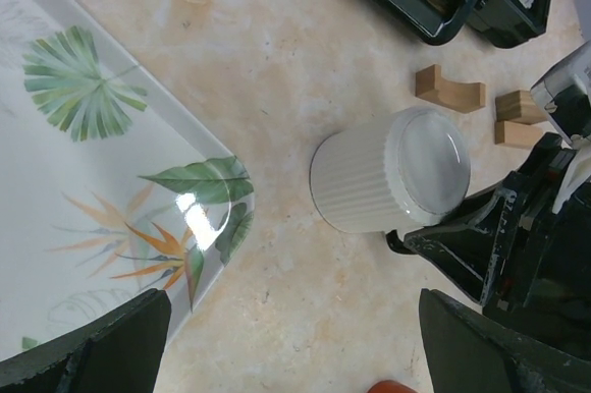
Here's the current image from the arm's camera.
If the white ribbed mug were pushed to the right in the image, would it end up nearer the photo's centre?
Answer: no
If this photo were flipped horizontally, would the white ribbed mug appear on the left or right side of the gripper?
Answer: left
